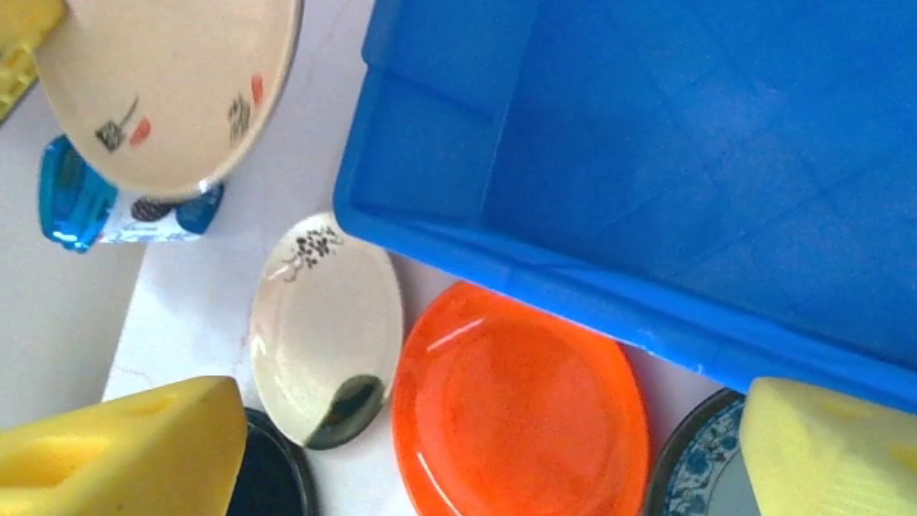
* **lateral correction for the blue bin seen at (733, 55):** 0.107 m to the right
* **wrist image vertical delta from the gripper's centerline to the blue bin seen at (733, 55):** 0.007 m up
